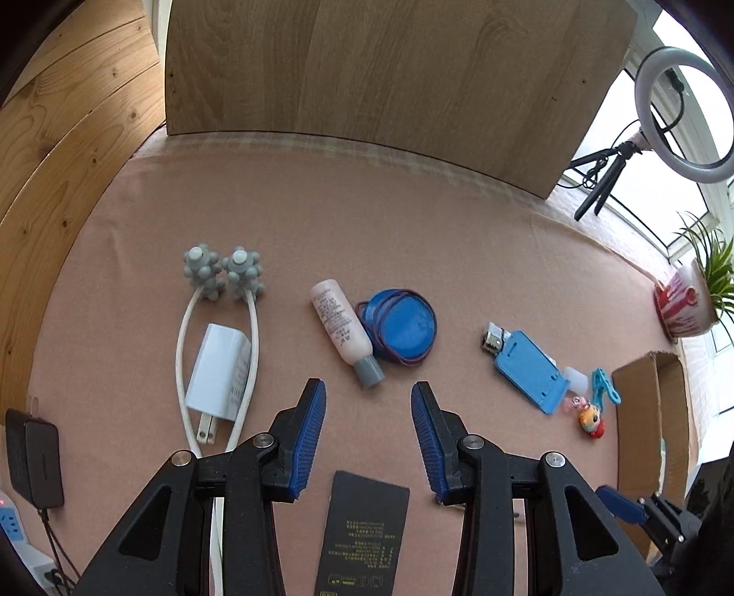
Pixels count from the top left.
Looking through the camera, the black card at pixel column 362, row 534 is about 13.4 cm away.
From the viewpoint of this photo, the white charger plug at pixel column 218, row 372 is 12.8 cm away.
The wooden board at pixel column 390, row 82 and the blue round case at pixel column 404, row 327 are 27.1 cm apart.
